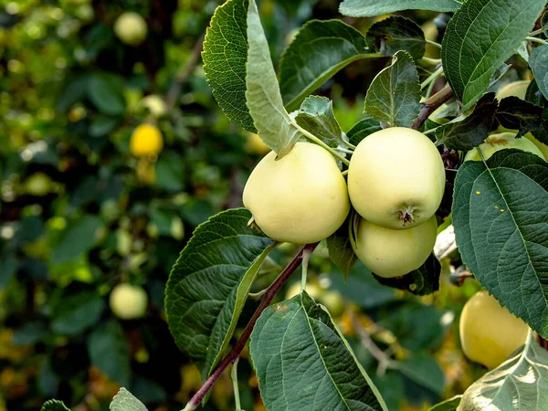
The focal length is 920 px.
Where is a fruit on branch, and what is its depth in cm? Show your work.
Location: (298, 194)
Edge pixels: (243, 198), (347, 192)
Span in pixels = √((347 − 243)² + (198 − 192)²) = 104 px
True span ≈ 5.7 cm
Depth = focal length × true span / span in pixels = 920 × 5.7 / 104 = 50.4 cm
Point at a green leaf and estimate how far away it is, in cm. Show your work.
Location: (213, 285)
Edge pixels: (189, 356), (238, 208)
Span in pixels = √((238 − 189)² + (356 − 208)²) = 156 px
True span ≈ 10.0 cm
Depth = focal length × true span / span in pixels = 920 × 10.0 / 156 = 59.0 cm
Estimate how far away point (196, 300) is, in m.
0.596
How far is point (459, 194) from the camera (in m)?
0.512
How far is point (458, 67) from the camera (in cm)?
52.5
